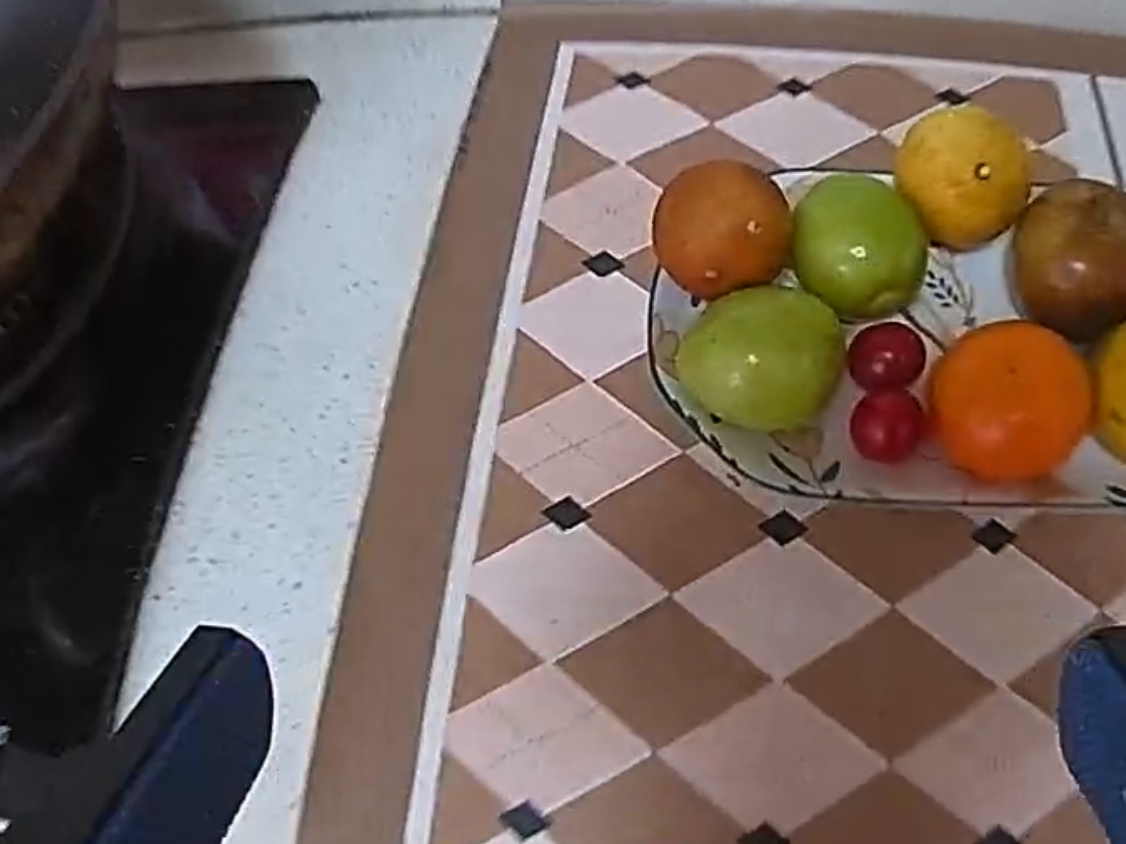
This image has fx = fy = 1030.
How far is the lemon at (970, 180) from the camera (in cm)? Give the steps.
Actual size ≈ 5.6 cm
Edge pixels: (927, 113), (1003, 229)
Size in pixels = √((1003 − 927)² + (229 − 113)²) = 139 px
Depth = focal length × actual size / size in pixels = 1030 × 5.6 / 139 = 41.5 cm
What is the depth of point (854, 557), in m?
0.377
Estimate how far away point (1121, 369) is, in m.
0.348
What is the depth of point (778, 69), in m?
0.520
